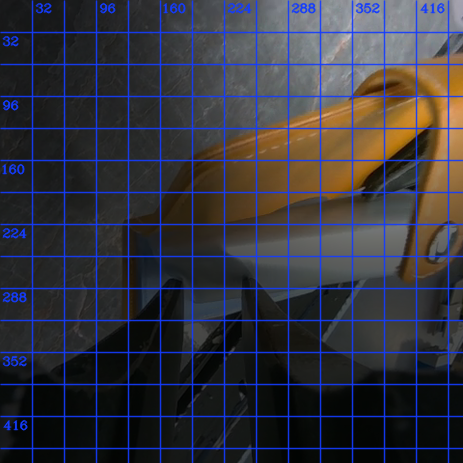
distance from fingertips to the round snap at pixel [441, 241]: 8.1 centimeters
